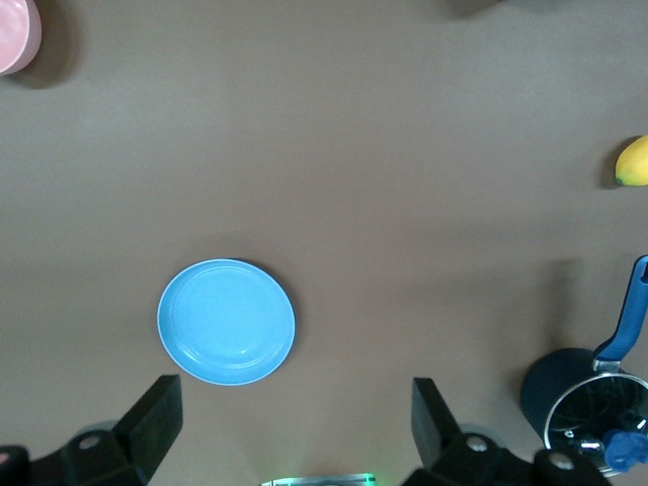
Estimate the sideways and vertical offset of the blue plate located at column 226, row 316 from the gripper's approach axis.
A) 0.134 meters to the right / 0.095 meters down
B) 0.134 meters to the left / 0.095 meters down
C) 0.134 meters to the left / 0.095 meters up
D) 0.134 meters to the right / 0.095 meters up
B
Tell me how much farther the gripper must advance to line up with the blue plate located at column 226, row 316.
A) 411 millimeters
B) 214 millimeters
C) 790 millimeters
A
